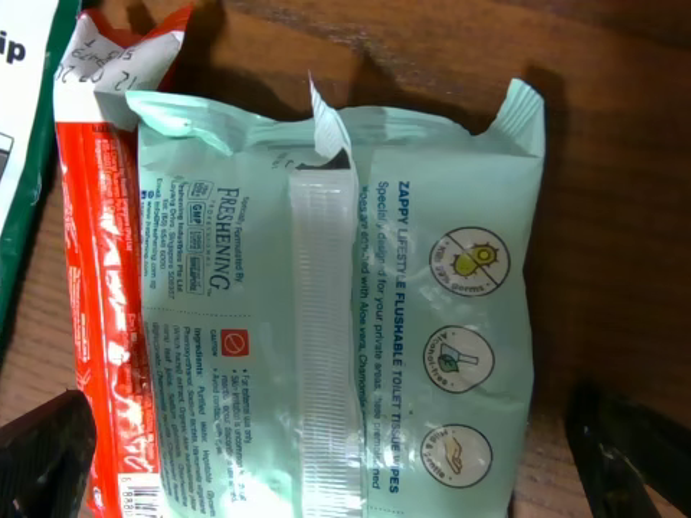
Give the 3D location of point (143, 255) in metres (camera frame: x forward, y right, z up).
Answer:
(0.091, -0.040, 0.001)

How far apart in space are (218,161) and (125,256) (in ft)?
0.10

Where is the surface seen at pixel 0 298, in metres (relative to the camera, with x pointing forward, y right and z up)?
(0.123, -0.095, -0.011)

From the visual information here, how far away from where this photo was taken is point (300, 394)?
8.5cm

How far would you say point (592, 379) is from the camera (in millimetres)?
100

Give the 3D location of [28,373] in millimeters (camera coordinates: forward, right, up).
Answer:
(129, -92, -33)

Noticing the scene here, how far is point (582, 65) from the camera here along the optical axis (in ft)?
0.31

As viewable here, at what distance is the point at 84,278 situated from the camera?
0.336ft

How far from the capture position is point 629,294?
0.10 m

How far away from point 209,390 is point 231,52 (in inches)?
3.01

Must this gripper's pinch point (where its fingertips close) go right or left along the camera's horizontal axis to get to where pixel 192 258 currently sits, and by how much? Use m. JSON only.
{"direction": "left", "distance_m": 0.023}

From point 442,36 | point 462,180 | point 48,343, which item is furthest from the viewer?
point 48,343

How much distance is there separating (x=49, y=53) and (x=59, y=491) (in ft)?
0.33

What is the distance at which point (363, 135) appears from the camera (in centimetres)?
8.7

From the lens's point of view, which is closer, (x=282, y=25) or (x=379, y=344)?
(x=379, y=344)

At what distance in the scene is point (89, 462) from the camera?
3.60 inches

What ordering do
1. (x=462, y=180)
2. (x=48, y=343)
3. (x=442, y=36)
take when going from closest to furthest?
(x=462, y=180)
(x=442, y=36)
(x=48, y=343)

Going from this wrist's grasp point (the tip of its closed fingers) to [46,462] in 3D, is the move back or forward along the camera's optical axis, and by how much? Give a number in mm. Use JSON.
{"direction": "back", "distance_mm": 18}

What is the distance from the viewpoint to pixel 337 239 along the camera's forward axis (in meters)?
0.08

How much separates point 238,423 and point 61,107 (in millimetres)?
73

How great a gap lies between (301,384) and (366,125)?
50mm

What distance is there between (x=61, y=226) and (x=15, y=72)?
4.0 centimetres

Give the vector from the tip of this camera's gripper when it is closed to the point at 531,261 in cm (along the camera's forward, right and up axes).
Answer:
(0.5, 4.4, 3.4)

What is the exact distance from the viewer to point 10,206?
11.8 centimetres

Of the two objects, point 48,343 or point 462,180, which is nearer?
point 462,180

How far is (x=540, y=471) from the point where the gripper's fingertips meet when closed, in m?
0.05

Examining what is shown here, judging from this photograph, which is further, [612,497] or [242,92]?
[242,92]
